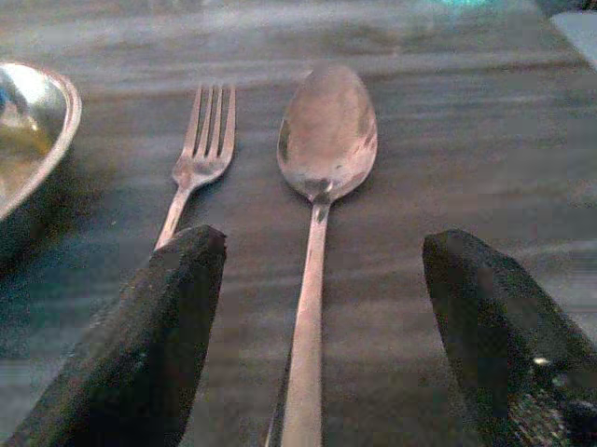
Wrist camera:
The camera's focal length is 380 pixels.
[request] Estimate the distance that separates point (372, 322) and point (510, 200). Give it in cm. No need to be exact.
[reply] approximately 7 centimeters
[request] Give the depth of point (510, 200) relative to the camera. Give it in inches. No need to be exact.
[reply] approximately 5 inches
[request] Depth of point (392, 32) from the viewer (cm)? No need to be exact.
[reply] approximately 24 centimeters
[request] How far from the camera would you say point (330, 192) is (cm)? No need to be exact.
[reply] approximately 14 centimeters
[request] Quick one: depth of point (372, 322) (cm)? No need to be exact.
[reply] approximately 11 centimeters
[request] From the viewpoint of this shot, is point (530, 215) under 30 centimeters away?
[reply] yes
